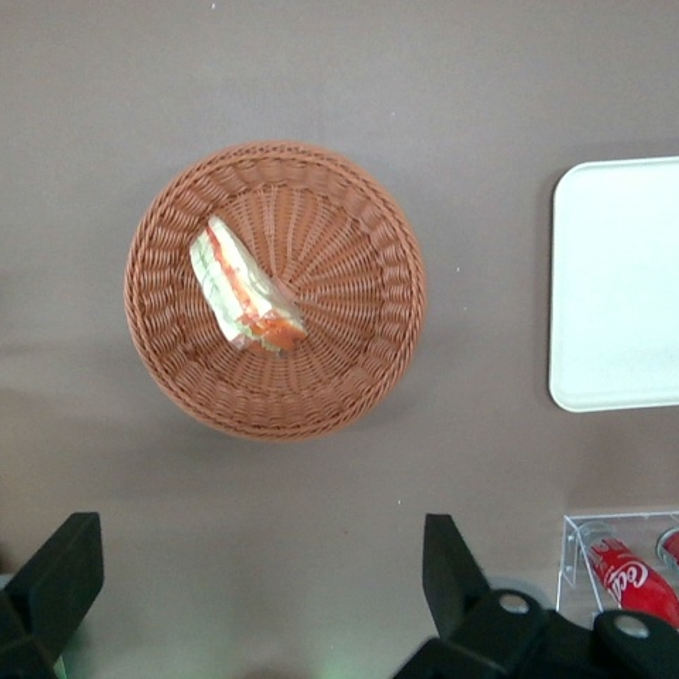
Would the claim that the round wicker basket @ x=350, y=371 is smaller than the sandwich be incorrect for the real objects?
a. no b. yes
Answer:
b
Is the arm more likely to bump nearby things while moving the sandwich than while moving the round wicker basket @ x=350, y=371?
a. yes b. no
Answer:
b
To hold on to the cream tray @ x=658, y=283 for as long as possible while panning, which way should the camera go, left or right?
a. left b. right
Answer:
b
